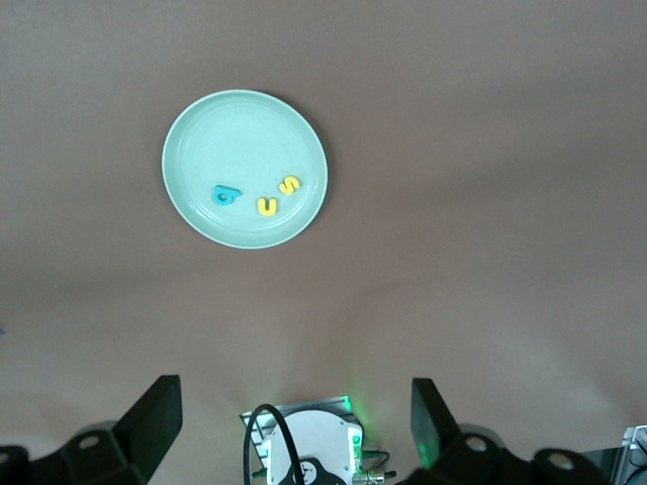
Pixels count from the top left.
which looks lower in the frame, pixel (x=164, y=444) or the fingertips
Pixel (x=164, y=444) is lower in the frame.

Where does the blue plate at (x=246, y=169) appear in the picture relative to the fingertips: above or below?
In the picture, the blue plate at (x=246, y=169) is above the fingertips.

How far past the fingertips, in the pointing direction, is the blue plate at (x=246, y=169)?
Approx. 35 centimeters.

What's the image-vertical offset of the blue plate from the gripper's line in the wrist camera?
Nudge it 12 centimeters up.

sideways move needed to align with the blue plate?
Best guess: 9 centimeters left.

